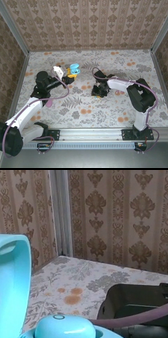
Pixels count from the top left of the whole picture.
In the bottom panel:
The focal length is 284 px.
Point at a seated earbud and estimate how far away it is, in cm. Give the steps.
Location: (61, 329)
Opposite edges: (34, 331), (95, 331)
Apparent span = 95 - 34 = 61 px
Actual span ≈ 2.1 cm
Depth = focal length × actual span / apparent span = 284 × 2.1 / 61 = 9.8 cm
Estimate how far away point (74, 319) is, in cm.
9.7
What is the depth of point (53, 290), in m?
0.72
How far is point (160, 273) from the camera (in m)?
0.82
